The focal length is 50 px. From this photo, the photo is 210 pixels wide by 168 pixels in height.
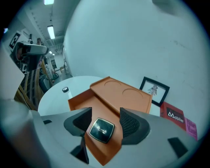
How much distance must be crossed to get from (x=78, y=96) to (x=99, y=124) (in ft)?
0.464

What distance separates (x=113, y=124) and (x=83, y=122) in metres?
0.114

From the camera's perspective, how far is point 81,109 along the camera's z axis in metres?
0.076

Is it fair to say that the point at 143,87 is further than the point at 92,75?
No

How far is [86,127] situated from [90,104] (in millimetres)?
155

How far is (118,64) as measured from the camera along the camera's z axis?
33.1 cm

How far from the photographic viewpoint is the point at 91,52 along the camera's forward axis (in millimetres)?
497

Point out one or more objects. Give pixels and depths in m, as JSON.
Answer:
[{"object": "square black makeup compact", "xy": [102, 130], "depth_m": 0.119}]

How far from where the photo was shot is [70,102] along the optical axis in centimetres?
18.6

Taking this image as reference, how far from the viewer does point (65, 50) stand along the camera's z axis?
1775 mm

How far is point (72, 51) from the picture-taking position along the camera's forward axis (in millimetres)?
1064

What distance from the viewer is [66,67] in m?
2.987

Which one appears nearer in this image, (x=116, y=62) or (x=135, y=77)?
(x=135, y=77)

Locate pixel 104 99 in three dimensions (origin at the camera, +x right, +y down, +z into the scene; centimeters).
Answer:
(-0.1, 5.5, 16.9)

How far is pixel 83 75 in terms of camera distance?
0.948 m

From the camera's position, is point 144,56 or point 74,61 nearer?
point 144,56

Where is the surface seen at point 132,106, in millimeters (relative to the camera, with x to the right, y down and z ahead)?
(88, 71, 138)

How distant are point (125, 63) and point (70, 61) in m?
2.014
